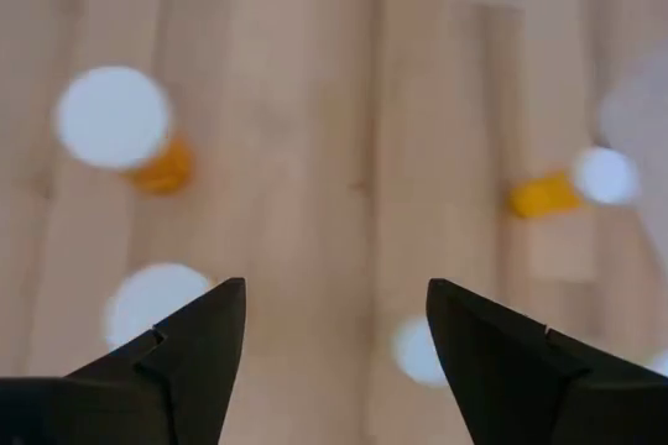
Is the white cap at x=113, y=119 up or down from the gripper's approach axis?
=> Up.
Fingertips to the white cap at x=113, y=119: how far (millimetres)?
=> Approximately 118 mm.
